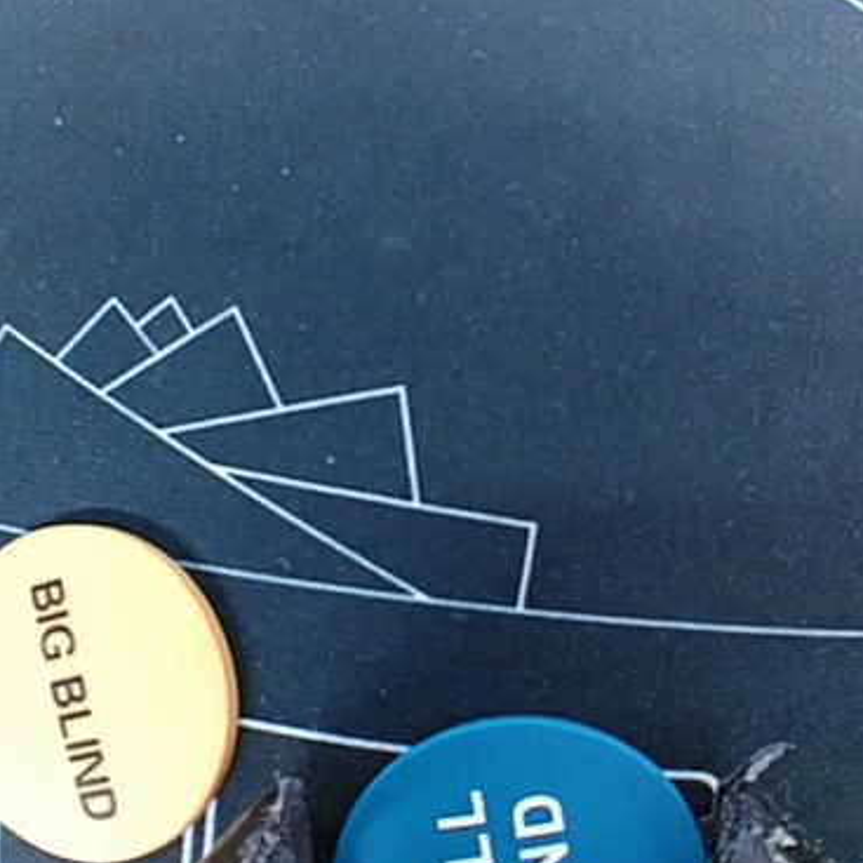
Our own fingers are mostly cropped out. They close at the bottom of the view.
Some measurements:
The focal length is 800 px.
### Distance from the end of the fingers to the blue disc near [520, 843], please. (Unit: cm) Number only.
0.5

